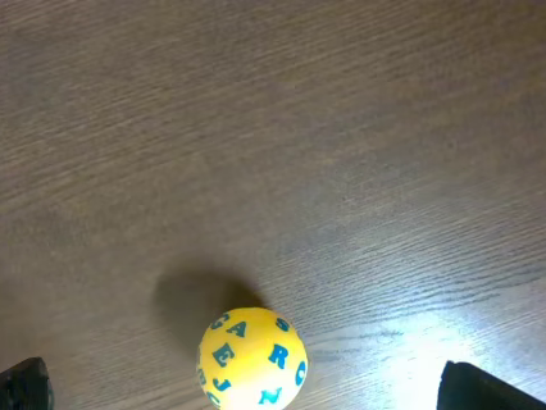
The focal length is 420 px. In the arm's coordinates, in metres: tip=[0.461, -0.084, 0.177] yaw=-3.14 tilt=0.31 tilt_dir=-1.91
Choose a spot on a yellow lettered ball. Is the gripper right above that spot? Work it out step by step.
Yellow lettered ball: pixel (251, 358)
Spot straight below the gripper: (221, 244)
Error right in the picture ≈ 0.015 m
Error up in the picture ≈ -0.053 m
Picture right, in the arm's axes = (cos(yaw), sin(yaw)) = (cos(-3.14), sin(-3.14)) = (-1.000, -0.002)
Picture up, in the arm's axes = (-sin(yaw), cos(yaw)) = (0.002, -1.000)
Move = error right × picture right + error up × picture up = 0.015 × (-1.000, -0.002) + (-0.053) × (0.002, -1.000) = (-0.015, 0.053) m
New position = tip + move = (0.461, -0.084) + (-0.015, 0.053) = (0.446, -0.031) m
Length of the move = √((-0.015)² + 0.053²) = 0.055 m
Lined up (within 0.02 m)? 0.055 ≥ 0.02, so no
